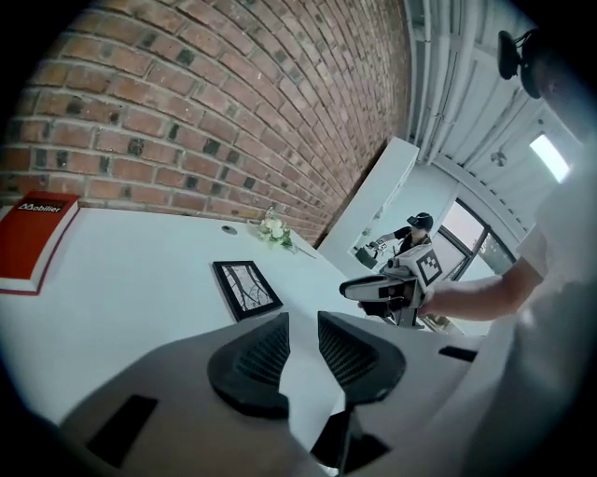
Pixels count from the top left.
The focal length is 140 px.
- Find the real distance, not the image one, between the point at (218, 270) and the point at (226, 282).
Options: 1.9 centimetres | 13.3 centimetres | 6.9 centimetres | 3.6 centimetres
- 3.6 centimetres
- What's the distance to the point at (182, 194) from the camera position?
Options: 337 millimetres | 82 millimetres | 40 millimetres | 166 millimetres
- 337 millimetres
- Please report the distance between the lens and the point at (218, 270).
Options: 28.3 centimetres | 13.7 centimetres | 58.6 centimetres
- 28.3 centimetres
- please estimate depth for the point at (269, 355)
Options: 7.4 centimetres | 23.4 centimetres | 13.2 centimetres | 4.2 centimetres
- 7.4 centimetres
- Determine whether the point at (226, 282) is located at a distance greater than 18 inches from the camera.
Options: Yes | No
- No
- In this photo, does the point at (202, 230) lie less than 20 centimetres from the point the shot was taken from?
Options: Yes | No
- No
